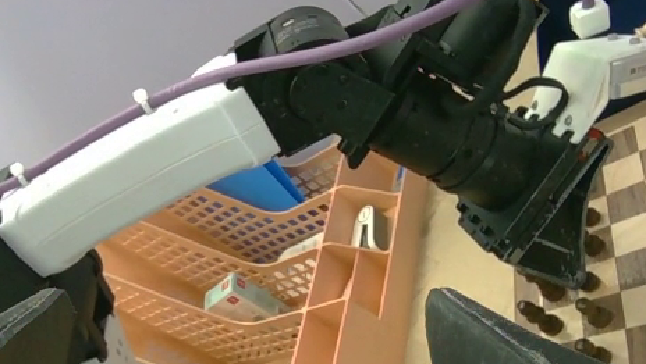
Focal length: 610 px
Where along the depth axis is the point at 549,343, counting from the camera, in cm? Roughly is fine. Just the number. 11
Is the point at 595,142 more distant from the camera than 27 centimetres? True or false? True.
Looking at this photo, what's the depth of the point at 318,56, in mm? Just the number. 324
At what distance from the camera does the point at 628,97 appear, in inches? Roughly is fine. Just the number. 22
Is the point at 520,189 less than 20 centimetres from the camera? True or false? False.
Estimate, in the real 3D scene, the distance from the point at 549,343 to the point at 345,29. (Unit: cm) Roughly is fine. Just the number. 28
